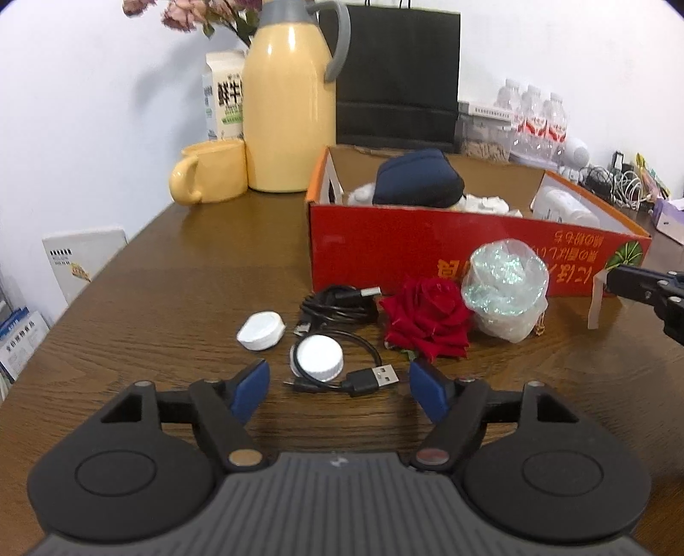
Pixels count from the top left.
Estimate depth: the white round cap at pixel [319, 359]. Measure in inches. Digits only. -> 6.7
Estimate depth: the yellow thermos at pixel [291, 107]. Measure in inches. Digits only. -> 14.8
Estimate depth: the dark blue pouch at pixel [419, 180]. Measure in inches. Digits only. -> 8.5
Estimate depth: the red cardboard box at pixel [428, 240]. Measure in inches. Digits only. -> 8.0
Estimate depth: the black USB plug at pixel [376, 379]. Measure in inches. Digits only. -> 6.4
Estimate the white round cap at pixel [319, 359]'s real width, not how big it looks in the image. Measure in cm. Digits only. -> 2.8
